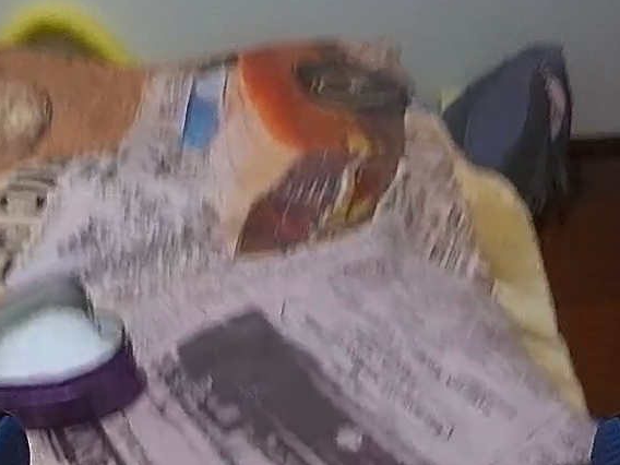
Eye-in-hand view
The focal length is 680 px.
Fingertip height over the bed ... 13.7 centimeters
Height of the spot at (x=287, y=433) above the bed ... 0.0 centimeters
